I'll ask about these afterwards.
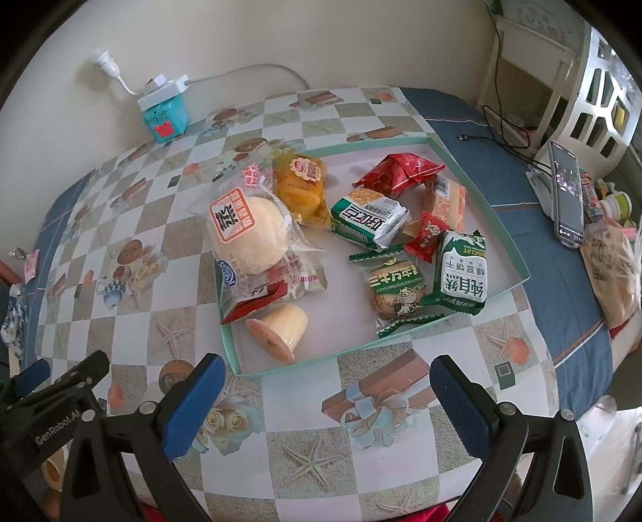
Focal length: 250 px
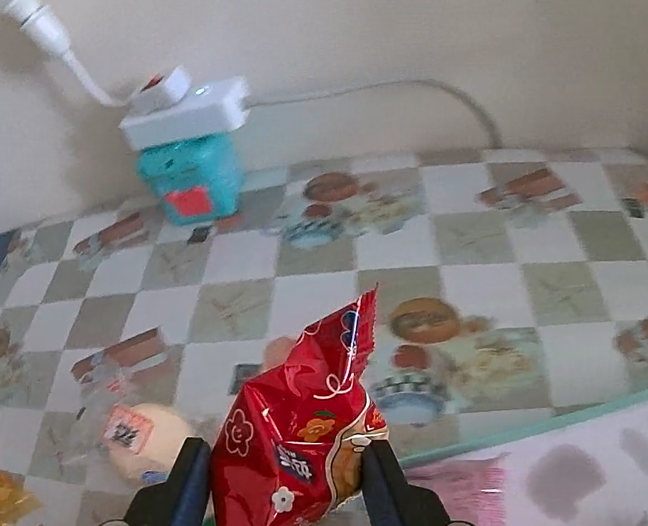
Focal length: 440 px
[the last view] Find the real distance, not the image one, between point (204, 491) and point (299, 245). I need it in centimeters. About 29.9 cm.
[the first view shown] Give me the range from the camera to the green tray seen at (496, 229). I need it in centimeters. About 22.5 cm.
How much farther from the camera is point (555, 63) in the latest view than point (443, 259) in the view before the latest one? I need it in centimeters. 18.2 cm.
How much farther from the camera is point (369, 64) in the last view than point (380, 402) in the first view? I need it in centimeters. 20.2 cm.
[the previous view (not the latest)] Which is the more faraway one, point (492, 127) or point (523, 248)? Point (492, 127).
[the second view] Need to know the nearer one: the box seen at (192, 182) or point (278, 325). Point (278, 325).
